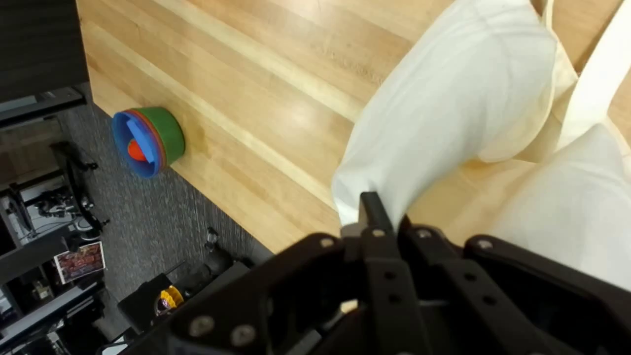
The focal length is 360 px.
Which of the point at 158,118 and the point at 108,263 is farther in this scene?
the point at 108,263

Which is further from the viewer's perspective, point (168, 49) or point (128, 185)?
point (128, 185)

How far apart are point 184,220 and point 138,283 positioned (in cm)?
223.8

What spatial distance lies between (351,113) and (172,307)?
2463 millimetres

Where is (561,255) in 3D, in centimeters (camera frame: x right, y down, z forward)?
(11.6, 3.7, 17.0)

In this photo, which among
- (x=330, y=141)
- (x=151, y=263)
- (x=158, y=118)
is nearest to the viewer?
(x=330, y=141)

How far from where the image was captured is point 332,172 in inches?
18.38

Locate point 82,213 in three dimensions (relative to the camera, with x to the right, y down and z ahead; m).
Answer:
(-2.886, 0.446, 4.470)

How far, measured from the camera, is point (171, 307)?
2.451m

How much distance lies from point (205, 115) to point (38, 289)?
560.2 centimetres

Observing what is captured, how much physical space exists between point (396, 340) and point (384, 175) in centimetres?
9.2

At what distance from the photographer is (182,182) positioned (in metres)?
2.804

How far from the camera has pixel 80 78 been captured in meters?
0.974

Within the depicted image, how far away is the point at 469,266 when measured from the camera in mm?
101

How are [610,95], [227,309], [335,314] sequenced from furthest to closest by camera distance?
[610,95], [335,314], [227,309]

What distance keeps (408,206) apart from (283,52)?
330mm

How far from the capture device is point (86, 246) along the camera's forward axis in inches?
188.35

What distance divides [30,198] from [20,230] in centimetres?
41.4

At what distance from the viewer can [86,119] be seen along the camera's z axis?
11.401 feet

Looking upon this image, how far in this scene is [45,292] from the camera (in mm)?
4841

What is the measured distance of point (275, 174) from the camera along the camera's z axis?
21.06 inches

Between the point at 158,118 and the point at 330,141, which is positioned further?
the point at 158,118

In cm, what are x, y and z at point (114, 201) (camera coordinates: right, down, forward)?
(-218.6, 25.9, 393.3)
